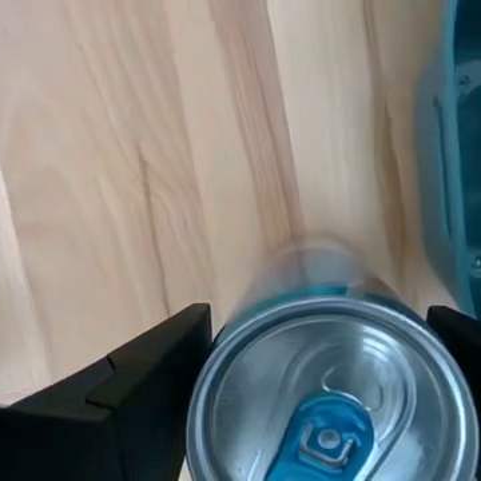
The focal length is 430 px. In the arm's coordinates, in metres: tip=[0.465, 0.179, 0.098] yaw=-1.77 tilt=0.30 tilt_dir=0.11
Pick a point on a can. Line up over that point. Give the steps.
Can: at (333, 396)
Going straight down, the gripper lands at: (320, 316)
Offset right in the picture ≈ 0.002 m
Offset up in the picture ≈ -0.006 m
Picture right, in the arm's axes = (cos(yaw), sin(yaw)) = (cos(-1.77), sin(-1.77)) = (-0.198, -0.980)
Picture up, in the arm's axes = (-sin(yaw), cos(yaw)) = (0.980, -0.198)
Move = offset right * picture right + offset up * picture up = 0.002 * (-0.198, -0.980) + (-0.006) * (0.980, -0.198) = (-0.006, -0.001) m
New position = tip + move = (0.465, 0.179) + (-0.006, -0.001) = (0.459, 0.178) m
Distance to move = sqrt((-0.006)^2 + (-0.001)^2) = 0.006 m
Lined up to begin with (within 0.02 m)? 0.006 < 0.02, so yes
